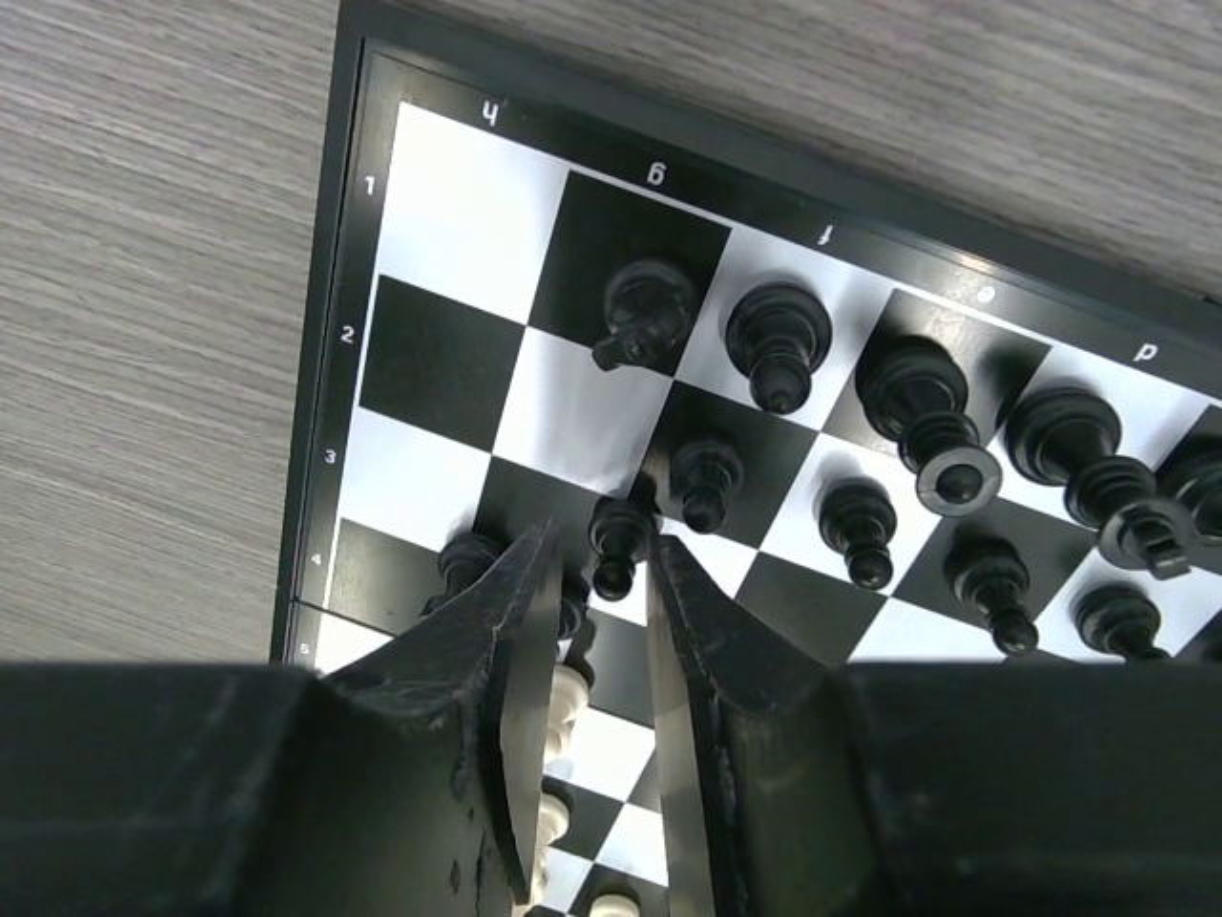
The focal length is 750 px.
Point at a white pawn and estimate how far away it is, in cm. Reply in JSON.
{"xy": [569, 692], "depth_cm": 18.8}
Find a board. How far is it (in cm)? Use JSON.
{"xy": [499, 180], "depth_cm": 13.8}
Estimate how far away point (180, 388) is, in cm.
19.0
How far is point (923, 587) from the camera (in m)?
0.165
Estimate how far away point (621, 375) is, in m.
0.152
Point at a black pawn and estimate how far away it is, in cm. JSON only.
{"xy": [854, 511], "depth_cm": 15.1}
